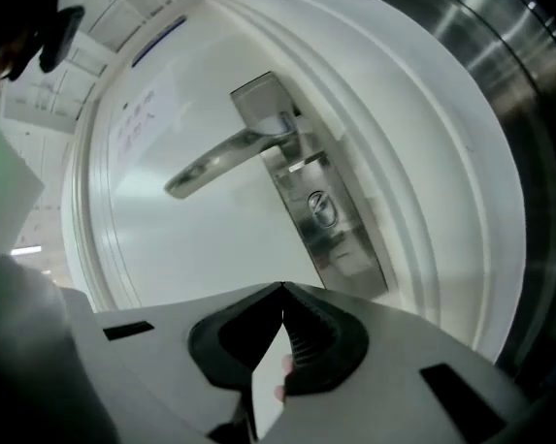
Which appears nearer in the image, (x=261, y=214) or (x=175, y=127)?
(x=261, y=214)

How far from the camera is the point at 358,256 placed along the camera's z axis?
14.5 cm

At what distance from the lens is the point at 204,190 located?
0.189 meters

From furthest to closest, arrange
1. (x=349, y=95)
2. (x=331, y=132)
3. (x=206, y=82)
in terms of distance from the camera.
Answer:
1. (x=206, y=82)
2. (x=331, y=132)
3. (x=349, y=95)

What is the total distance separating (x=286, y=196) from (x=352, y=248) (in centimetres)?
9.1

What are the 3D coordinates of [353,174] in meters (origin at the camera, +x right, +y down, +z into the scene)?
(0.081, -0.050, 0.140)

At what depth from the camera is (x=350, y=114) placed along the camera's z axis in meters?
0.110

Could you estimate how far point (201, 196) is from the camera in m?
0.190

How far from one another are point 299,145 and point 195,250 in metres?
0.199

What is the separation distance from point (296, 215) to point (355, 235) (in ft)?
0.220

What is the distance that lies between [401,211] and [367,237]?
0.146 ft

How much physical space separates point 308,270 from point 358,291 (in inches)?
2.52

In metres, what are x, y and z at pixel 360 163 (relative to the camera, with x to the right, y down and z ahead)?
(0.079, -0.056, 0.122)

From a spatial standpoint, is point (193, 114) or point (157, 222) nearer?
point (193, 114)

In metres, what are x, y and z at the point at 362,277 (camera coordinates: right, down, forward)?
(0.094, 0.064, 0.146)

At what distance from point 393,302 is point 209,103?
0.379 meters

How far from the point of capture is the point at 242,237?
7.15 inches

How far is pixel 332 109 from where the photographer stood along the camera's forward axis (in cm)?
11.5

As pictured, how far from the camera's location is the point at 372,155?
11.1 centimetres

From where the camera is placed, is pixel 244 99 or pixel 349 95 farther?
pixel 244 99

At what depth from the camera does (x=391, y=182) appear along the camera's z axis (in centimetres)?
10.9

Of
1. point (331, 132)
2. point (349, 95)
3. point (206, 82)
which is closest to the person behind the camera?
point (349, 95)

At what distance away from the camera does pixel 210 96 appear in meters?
0.173
